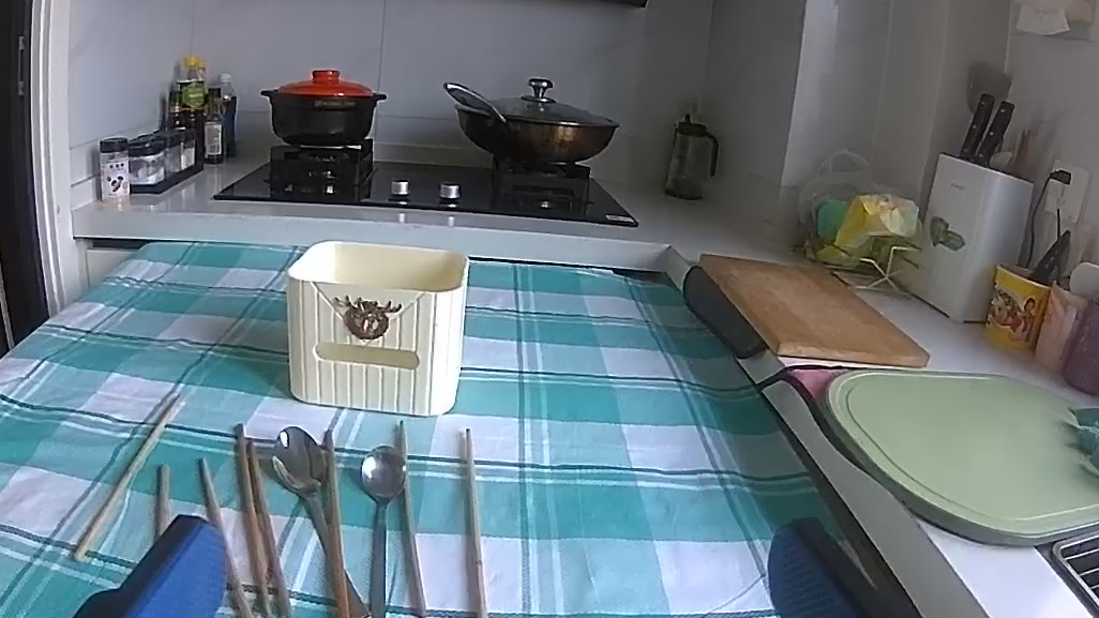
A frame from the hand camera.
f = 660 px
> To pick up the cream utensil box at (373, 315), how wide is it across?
16.3cm
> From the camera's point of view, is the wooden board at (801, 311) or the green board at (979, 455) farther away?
the wooden board
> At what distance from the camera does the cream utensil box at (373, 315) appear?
57.8cm
